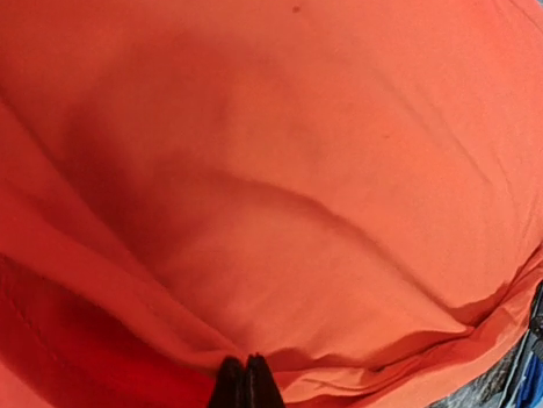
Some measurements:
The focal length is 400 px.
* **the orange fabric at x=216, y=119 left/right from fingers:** Left: 0.3 inches
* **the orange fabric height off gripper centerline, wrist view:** Up: 2.0 inches
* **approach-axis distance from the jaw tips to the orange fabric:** 2.0 inches
